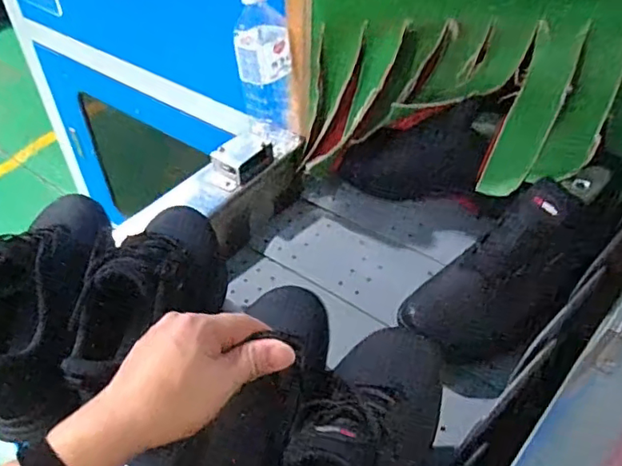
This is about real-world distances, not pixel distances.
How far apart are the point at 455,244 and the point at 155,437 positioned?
0.50 m

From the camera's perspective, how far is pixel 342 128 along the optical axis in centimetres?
79.0

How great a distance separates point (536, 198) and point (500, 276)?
86mm

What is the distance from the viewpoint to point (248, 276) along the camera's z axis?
735mm

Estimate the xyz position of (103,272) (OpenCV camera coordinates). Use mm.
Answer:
(-184, 35, 470)

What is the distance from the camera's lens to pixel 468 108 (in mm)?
749

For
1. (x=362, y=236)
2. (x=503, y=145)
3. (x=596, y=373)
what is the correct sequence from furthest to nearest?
1. (x=362, y=236)
2. (x=503, y=145)
3. (x=596, y=373)

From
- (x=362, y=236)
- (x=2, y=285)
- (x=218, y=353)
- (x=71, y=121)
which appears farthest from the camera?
(x=71, y=121)

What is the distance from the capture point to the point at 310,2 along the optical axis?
0.72 metres

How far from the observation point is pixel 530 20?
72.3 centimetres

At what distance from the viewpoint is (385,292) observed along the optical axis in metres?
0.70

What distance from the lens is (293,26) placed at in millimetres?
749

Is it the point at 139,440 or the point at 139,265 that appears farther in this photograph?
the point at 139,265

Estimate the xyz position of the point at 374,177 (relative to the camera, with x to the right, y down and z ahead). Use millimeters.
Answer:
(85, -75, 812)

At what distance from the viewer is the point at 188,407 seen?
0.35 meters

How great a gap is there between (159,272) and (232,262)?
265 millimetres

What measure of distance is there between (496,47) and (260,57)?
0.29m

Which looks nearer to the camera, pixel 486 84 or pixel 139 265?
pixel 139 265

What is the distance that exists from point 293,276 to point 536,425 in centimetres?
34.0

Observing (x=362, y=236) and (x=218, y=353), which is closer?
(x=218, y=353)

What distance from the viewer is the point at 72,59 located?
130.0 cm

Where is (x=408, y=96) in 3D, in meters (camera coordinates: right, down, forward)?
(0.126, -0.180, 0.798)

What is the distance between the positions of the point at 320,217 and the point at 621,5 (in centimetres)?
41.7
